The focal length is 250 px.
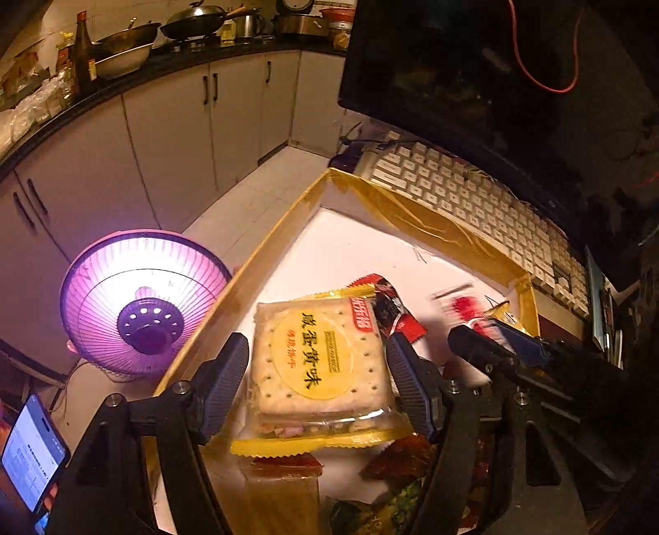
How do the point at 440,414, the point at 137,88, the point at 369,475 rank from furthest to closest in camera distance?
the point at 137,88, the point at 369,475, the point at 440,414

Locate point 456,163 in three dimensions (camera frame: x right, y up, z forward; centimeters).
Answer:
(18.0, 13.8, 27.3)

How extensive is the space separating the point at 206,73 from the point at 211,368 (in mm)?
1042

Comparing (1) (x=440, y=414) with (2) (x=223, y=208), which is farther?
(2) (x=223, y=208)

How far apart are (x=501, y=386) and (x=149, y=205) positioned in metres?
1.045

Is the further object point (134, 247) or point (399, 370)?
point (134, 247)

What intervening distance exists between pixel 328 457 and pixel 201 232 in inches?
45.74

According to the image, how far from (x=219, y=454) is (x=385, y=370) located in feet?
0.346

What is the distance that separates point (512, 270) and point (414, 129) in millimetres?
221

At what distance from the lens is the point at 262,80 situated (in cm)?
97.3

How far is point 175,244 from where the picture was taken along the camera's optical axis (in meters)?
0.410

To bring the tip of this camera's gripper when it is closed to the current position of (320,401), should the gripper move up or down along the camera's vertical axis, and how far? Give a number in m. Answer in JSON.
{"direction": "down", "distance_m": 0.024}

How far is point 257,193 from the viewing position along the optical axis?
1.302 meters

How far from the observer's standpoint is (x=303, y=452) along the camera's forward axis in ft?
0.295

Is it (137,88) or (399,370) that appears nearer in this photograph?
(399,370)

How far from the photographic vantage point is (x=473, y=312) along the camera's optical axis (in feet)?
0.460

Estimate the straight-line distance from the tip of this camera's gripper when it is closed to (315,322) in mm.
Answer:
9

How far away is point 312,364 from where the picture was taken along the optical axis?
11.8 centimetres

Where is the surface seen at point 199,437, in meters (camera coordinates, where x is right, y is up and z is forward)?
(-0.037, -0.052, 0.060)

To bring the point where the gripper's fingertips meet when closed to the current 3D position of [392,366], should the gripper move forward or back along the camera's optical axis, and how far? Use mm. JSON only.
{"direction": "back", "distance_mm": 21}

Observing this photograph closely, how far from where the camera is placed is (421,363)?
89 mm

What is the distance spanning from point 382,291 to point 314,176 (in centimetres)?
141.5

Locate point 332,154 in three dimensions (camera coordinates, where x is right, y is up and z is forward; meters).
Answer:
(0.097, 0.770, 1.569)

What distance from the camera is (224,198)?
1242mm

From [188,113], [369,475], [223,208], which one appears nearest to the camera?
[369,475]

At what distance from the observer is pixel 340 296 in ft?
0.506

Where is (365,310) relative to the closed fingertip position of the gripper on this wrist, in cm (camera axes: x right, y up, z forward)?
(2.8, 1.2, 1.2)
